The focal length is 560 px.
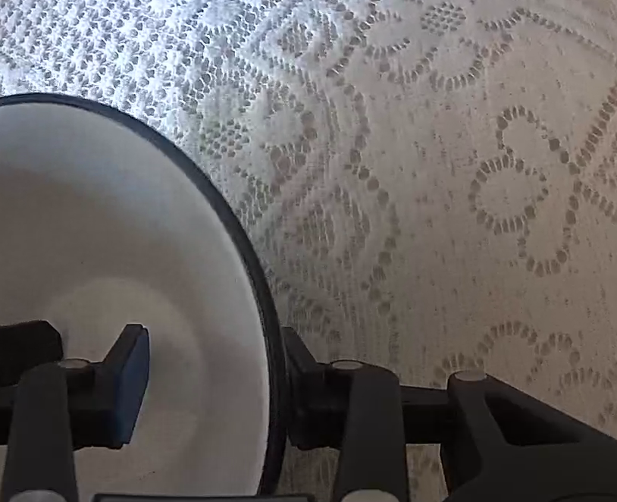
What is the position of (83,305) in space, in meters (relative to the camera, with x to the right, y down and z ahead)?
(-0.065, 0.017, 0.156)

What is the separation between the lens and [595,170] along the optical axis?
0.17m

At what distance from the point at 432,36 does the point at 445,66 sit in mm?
14

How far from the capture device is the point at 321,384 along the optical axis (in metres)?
0.10

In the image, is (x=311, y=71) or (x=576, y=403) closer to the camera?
(x=576, y=403)

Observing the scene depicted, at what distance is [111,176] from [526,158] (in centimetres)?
13.2

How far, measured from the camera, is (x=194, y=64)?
212 millimetres

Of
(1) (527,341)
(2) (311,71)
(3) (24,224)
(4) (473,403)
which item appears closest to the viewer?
(4) (473,403)

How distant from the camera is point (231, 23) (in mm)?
215

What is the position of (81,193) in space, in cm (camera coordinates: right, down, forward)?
(-6.0, -1.5, 14.1)

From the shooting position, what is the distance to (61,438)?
0.224 feet

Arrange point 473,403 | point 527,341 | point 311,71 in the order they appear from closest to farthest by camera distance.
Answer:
point 473,403 < point 527,341 < point 311,71

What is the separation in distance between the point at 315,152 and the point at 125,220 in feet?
0.25

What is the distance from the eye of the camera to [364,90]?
0.20 meters

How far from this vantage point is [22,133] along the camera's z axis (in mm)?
127

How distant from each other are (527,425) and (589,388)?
98mm

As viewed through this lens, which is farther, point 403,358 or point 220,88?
point 220,88

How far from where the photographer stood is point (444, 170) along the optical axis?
185mm

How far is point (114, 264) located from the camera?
15.3 cm

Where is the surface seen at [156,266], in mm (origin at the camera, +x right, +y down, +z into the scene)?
(-40, 4, 146)

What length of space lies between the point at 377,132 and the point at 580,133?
7.3cm

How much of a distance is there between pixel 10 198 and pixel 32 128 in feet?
0.08

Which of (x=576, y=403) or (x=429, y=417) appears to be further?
(x=576, y=403)
